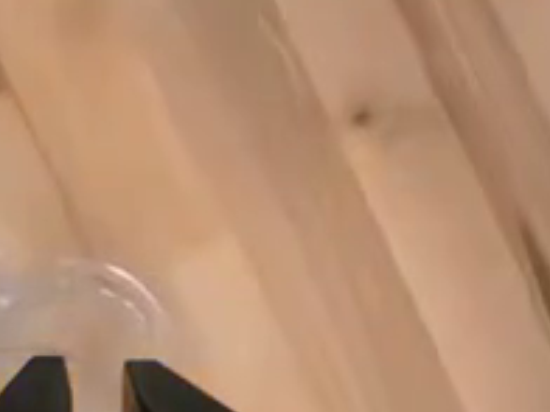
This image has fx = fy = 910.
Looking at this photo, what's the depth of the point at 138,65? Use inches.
11.9
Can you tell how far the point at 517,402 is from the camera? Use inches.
13.5
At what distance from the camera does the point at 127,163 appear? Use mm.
310
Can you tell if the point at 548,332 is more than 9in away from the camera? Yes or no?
yes
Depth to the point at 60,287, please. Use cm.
32.1
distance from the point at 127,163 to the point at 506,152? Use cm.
12.0
